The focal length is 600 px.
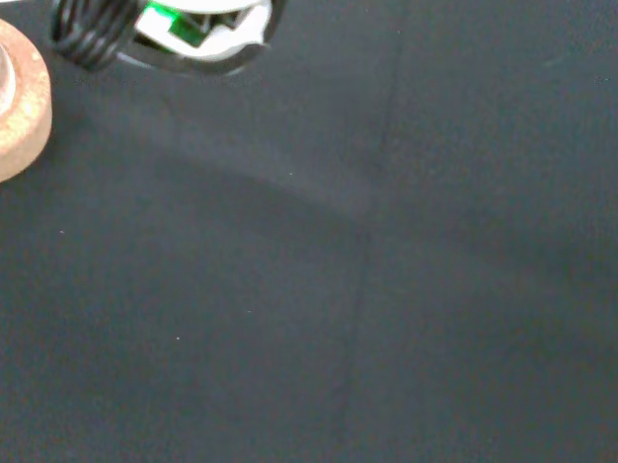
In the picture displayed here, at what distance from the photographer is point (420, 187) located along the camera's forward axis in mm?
376

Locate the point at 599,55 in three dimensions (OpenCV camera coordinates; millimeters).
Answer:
(231, -140, 482)

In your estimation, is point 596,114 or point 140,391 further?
point 596,114

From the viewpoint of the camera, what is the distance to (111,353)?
280 mm

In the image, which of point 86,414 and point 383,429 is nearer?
point 86,414

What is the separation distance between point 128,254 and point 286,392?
104 millimetres

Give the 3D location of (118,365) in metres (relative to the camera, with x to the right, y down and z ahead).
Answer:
(-0.087, 0.062, 0.280)

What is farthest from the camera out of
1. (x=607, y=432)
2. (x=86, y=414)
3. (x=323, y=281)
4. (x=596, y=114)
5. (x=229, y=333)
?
(x=596, y=114)

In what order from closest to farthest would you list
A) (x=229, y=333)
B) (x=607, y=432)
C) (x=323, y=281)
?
(x=229, y=333) < (x=323, y=281) < (x=607, y=432)

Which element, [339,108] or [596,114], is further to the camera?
[596,114]

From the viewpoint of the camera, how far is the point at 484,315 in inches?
14.25

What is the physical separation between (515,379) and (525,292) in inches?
2.20

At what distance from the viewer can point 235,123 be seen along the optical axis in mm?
344

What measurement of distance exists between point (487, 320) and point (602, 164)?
0.169 m

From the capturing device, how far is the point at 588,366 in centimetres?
37.8

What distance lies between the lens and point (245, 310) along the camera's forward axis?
0.310m

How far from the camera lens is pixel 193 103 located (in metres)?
0.338

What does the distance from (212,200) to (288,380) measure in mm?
102

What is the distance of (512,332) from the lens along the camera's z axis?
0.365 metres

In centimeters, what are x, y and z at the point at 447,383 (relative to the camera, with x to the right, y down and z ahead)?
(7.7, 8.5, 33.8)

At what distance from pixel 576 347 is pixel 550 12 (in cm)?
26.6

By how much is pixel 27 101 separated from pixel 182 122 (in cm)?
8.3

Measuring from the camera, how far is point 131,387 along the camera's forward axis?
0.279 m
